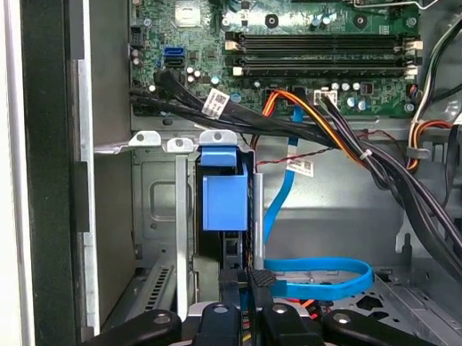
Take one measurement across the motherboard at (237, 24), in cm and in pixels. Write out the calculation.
Actual span ≈ 24.3 cm
Edge pixels: (130, 24), (417, 24)
Apparent span = 417 - 130 = 287 px
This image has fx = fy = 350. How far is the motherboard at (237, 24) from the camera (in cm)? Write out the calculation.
Depth = focal length × actual span / apparent span = 350 × 24.3 / 287 = 29.6 cm
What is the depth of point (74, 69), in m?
0.153
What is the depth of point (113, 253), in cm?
24.9
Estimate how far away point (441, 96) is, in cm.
30.9
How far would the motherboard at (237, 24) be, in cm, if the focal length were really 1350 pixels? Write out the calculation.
Depth = focal length × actual span / apparent span = 1350 × 24.3 / 287 = 114.3 cm
